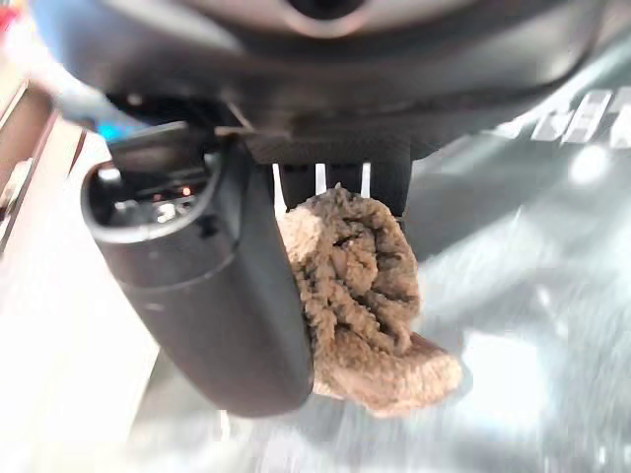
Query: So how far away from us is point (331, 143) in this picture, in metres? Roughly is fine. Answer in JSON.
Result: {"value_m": 0.07}
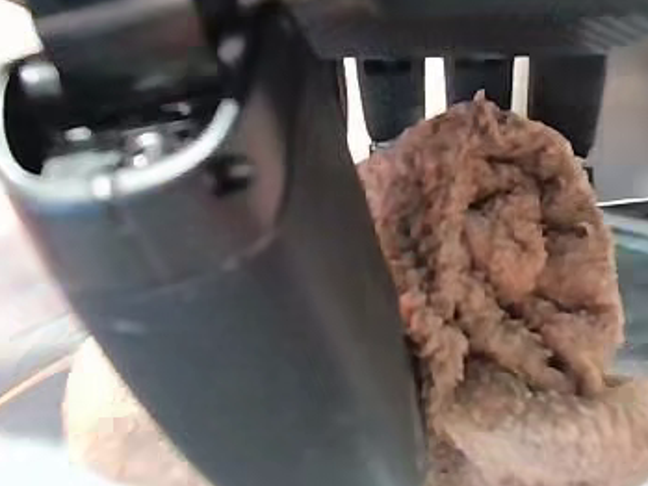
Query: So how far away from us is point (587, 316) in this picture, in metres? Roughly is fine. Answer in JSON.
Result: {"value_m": 0.08}
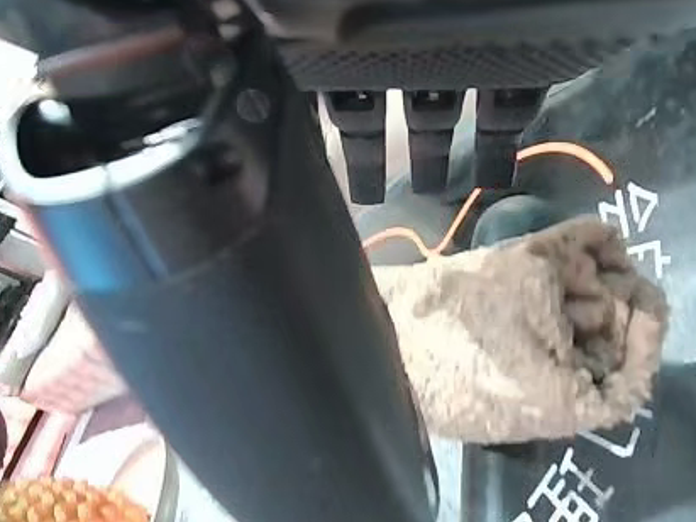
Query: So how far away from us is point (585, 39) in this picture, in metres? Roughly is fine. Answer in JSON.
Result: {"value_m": 0.06}
